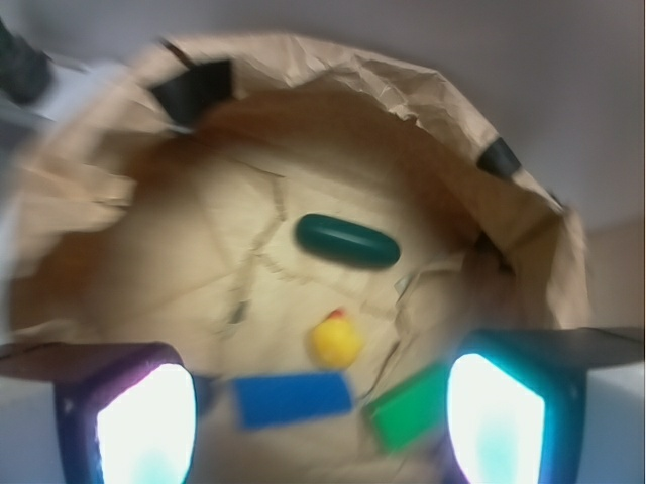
<question>Between the flat blue block at (292, 399) and the bright green block at (404, 415), what's the distance? Roughly is fine. Use a full sentence.</question>
<answer>In the real scene, the flat blue block at (292, 399) and the bright green block at (404, 415) are separated by 71 millimeters, point to point.</answer>
<question>Compute the depth of the pickle at (347, 240) in camera coordinates. Roughly is fine. Use a full sentence.</question>
<answer>The z-distance from the camera to the pickle at (347, 240) is 223 millimeters.</answer>
<question>Tell me the distance from the viewpoint to the yellow toy duck at (337, 340). Roughly is fine. Use a full sentence.</question>
<answer>The distance from the camera to the yellow toy duck at (337, 340) is 209 millimeters.</answer>
<question>The pickle at (347, 240) to the point at (563, 214), how far? Roughly is fine. Use a full sentence.</question>
<answer>The segment joining the pickle at (347, 240) and the point at (563, 214) has a length of 120 millimeters.</answer>
<question>What depth would a depth sensor at the camera report for the bright green block at (404, 415)? Roughly is fine. Use a full sentence.</question>
<answer>The depth of the bright green block at (404, 415) is 205 millimeters.</answer>
<question>Determine whether the flat blue block at (292, 399) is located at a distance greater than 400 millimeters from the camera. Answer yes or no.</question>
<answer>No.</answer>
